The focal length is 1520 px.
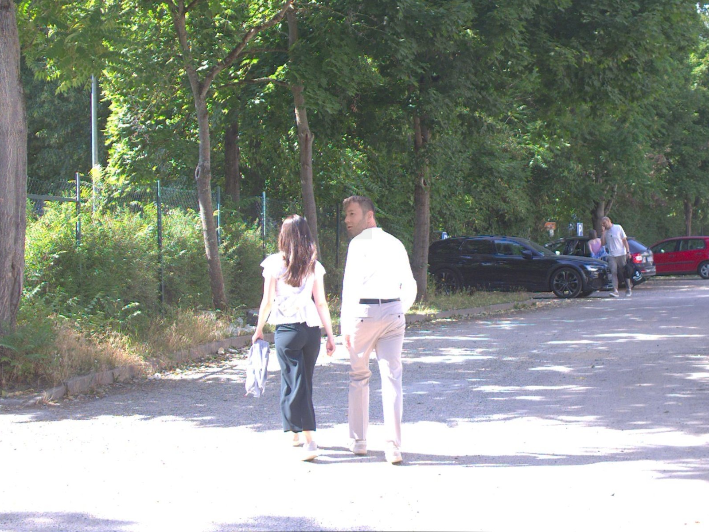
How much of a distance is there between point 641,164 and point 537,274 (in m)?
10.9

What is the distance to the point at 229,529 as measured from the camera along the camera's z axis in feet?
26.5

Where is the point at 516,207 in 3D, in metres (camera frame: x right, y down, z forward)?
(4.61, -1.65, 43.19)

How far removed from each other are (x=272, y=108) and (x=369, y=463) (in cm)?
1567

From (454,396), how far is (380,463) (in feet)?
12.3

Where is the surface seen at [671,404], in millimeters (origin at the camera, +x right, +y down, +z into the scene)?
(2706, 1176, 12994)

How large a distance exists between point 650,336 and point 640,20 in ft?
27.8

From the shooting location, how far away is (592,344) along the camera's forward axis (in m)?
19.2

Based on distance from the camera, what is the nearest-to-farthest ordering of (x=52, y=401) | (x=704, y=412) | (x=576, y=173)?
(x=704, y=412), (x=52, y=401), (x=576, y=173)

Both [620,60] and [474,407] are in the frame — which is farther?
[620,60]

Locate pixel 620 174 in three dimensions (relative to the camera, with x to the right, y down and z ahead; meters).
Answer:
(8.87, -3.01, 50.60)

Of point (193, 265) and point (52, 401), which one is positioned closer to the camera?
point (52, 401)

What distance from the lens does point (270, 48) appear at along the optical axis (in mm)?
23777

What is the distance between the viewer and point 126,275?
18.2 m

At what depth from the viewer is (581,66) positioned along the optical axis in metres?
27.8

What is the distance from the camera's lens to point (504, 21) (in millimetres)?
24612

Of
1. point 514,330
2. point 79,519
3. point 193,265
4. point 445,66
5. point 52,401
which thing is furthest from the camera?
point 445,66

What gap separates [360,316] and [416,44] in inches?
557

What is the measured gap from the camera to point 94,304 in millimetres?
17162

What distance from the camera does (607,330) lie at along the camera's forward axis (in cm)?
2171

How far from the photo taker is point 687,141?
60292mm

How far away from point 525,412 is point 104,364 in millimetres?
4498

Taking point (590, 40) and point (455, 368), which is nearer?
point (455, 368)
